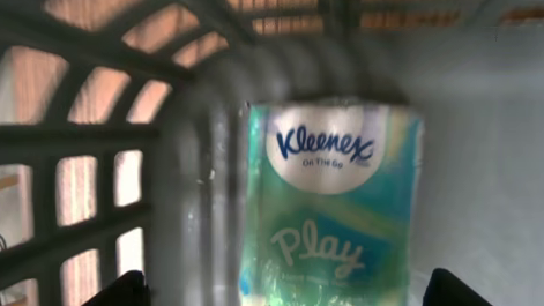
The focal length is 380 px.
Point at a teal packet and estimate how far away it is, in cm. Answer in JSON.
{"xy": [335, 159], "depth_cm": 11.2}
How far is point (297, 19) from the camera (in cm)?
10.6
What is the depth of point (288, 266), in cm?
11.7
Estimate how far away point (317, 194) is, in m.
0.11
